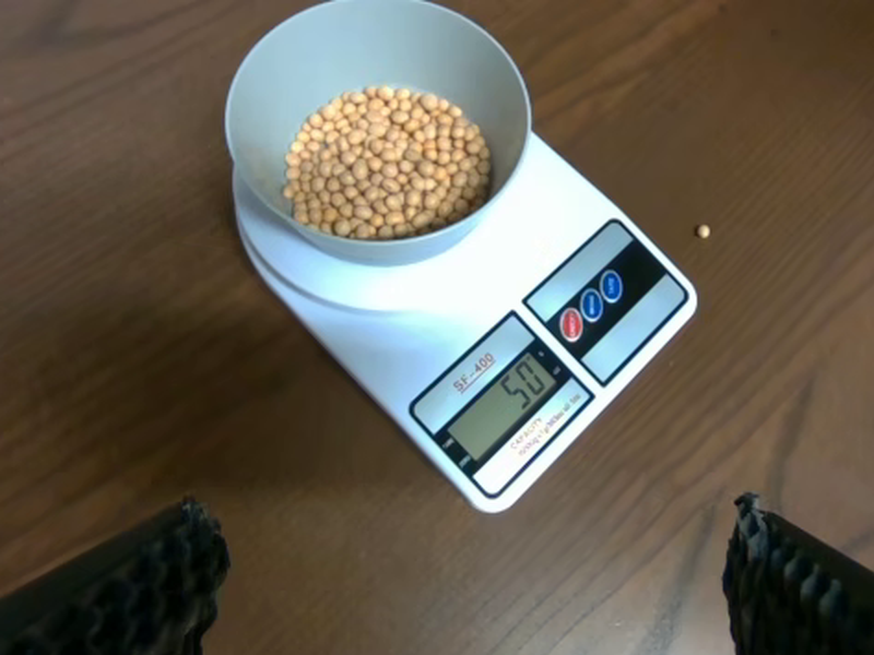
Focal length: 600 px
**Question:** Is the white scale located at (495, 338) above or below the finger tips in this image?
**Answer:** Above

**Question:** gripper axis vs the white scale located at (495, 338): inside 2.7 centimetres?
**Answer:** No

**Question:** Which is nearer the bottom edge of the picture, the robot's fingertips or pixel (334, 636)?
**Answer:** Pixel (334, 636)

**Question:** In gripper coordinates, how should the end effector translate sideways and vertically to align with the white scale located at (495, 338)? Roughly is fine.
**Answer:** 1 centimetre right and 5 centimetres down

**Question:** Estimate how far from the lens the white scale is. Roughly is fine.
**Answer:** Approx. 28 centimetres

